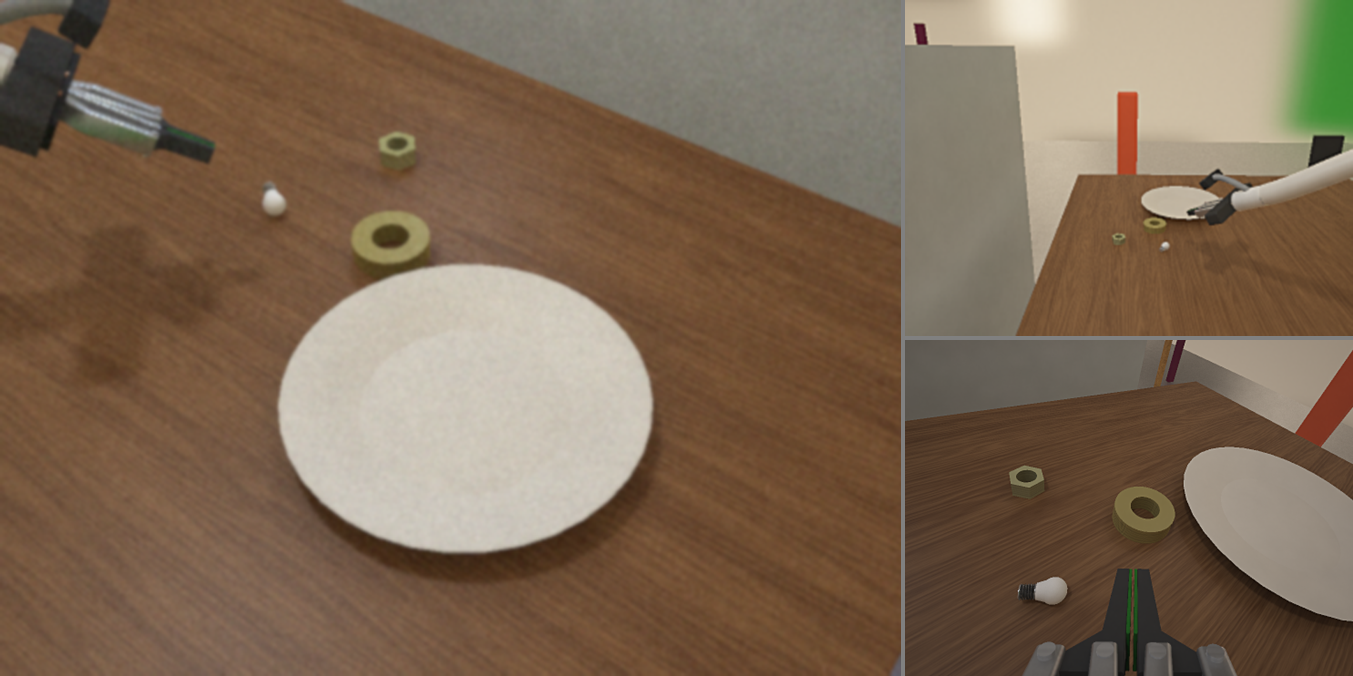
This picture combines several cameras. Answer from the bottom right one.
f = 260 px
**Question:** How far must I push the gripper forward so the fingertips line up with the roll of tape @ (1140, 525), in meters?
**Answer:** Along where the gripper points, the separation between its tips and the roll of tape @ (1140, 525) is 0.135 m.

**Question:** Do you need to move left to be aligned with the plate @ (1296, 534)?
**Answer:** no

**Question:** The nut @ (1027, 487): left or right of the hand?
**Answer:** The nut @ (1027, 487) lies to the gripper's left.

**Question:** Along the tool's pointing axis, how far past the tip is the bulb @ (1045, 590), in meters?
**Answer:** Along the tool axis, the bulb @ (1045, 590) sits beyond the tool tip by 0.067 m.

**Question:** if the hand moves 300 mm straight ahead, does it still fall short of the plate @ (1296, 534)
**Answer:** no

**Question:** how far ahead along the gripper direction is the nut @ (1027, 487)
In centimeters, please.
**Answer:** Counting only the direction the gripper points, the nut @ (1027, 487) is ahead of the jaw tips by 15.3 cm.

